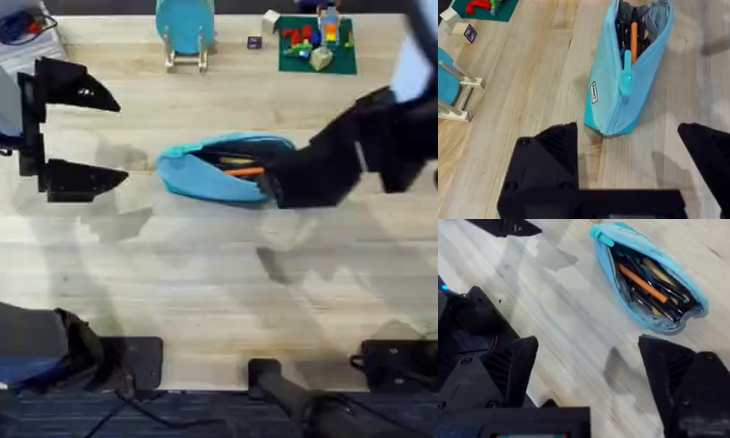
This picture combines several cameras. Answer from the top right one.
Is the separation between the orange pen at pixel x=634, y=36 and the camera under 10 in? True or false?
false
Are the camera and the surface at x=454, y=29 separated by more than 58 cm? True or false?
false
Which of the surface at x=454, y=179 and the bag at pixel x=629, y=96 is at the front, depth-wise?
bag at pixel x=629, y=96
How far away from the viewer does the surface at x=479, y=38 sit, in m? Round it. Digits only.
0.47
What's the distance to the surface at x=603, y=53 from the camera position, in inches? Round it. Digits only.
12
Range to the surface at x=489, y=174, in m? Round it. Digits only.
0.34
